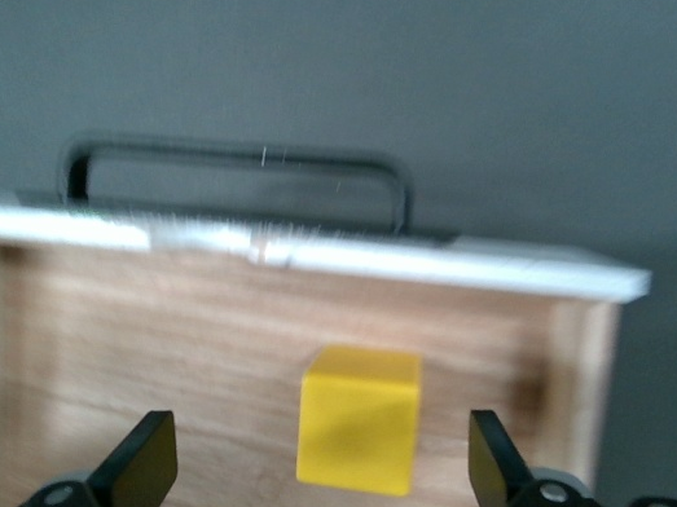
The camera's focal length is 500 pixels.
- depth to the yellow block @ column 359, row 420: 19.4 cm
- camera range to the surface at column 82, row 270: 26.7 cm
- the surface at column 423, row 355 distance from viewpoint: 24.8 cm
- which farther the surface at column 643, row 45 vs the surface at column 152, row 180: The surface at column 152, row 180
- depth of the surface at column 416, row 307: 24.4 cm
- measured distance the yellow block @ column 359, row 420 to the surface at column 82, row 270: 17.1 cm
